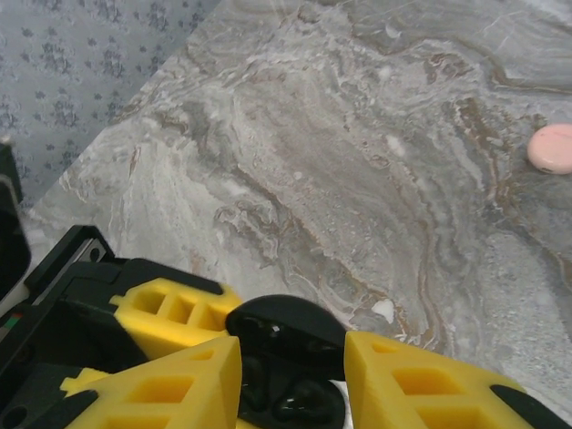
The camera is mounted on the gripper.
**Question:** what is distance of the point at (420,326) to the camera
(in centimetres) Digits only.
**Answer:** 30.7

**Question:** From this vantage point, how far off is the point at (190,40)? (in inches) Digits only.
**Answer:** 23.8

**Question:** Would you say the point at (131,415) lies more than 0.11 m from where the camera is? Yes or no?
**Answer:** No.

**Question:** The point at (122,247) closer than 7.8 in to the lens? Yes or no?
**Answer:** No.

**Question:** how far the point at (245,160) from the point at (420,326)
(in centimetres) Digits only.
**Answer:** 27.6

